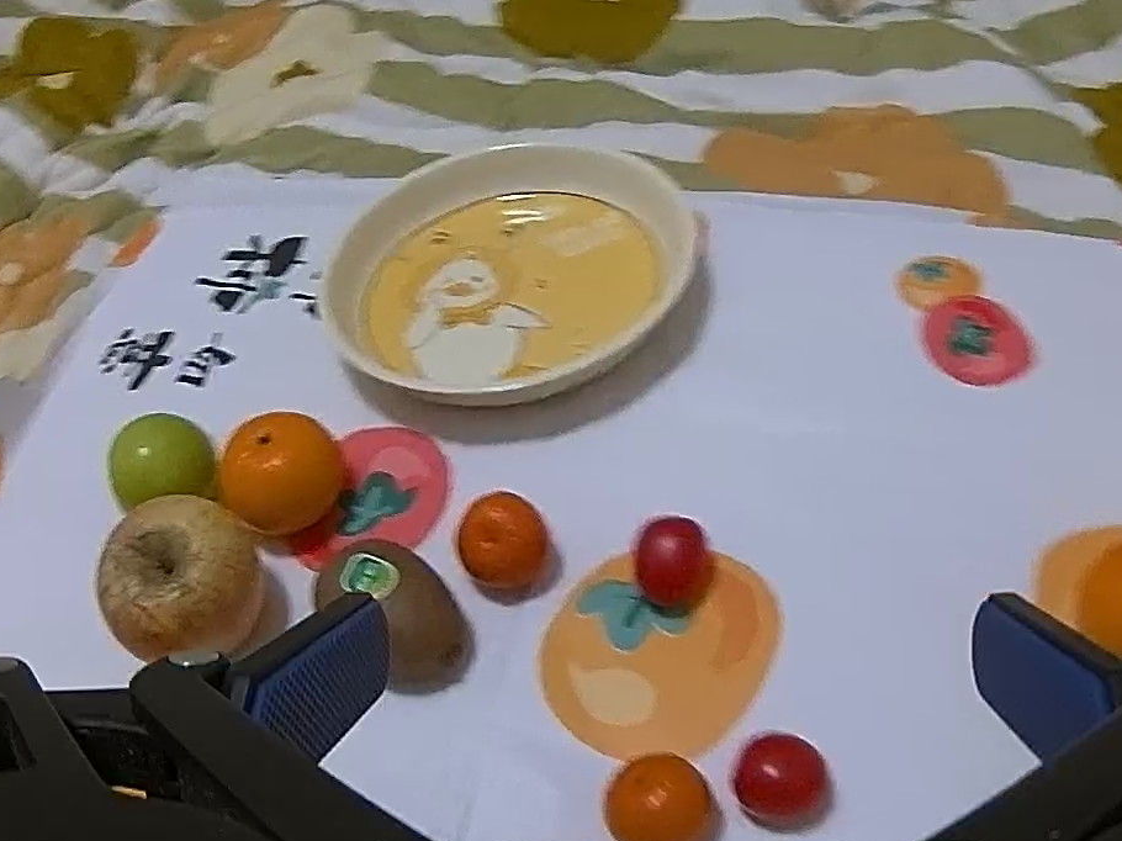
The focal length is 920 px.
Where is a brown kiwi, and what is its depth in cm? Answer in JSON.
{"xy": [423, 618], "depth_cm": 33.1}
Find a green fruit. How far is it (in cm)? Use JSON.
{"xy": [163, 456], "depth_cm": 37.4}
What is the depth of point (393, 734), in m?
0.328
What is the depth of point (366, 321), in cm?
47.2
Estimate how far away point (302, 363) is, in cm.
46.8
